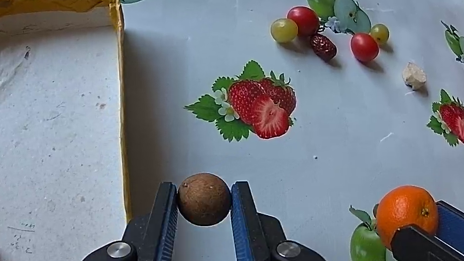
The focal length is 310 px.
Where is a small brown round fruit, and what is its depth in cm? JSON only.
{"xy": [205, 197], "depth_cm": 11.0}
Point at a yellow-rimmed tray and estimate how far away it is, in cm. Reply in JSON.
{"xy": [6, 148], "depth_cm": 19.9}
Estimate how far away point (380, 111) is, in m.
0.266
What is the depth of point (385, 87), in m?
0.282
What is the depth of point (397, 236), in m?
0.110
